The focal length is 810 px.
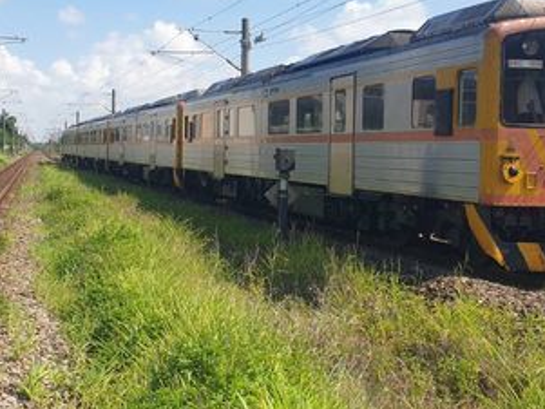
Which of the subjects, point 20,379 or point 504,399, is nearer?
point 504,399

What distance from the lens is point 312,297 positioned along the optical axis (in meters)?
9.04

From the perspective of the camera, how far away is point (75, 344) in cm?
749

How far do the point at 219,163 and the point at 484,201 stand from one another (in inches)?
499

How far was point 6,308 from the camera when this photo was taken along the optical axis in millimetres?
8800

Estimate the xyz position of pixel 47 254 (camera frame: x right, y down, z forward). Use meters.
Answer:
(-3.64, 0.80, 13.25)

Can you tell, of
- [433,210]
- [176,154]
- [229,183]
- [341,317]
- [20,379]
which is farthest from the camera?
[176,154]

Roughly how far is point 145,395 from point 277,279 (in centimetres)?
505

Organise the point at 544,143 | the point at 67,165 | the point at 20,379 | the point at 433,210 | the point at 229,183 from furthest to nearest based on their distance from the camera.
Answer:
1. the point at 67,165
2. the point at 229,183
3. the point at 433,210
4. the point at 544,143
5. the point at 20,379

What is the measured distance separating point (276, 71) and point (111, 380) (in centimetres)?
1267

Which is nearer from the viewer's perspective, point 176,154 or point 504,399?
point 504,399

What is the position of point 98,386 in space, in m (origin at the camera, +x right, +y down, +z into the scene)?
(-1.24, 1.29, 5.88)

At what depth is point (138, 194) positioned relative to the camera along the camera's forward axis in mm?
26255

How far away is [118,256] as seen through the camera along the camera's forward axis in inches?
405

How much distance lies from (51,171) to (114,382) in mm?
44039

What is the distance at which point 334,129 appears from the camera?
14009 millimetres

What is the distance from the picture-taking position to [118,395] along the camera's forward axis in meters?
5.64

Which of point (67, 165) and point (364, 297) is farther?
point (67, 165)

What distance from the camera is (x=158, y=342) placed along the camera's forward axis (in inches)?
244

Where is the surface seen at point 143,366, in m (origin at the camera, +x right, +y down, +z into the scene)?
(-0.93, 1.17, 5.98)

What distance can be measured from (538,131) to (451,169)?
1207 mm

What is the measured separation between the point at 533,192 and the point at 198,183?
58.0 ft

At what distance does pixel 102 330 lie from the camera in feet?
24.8
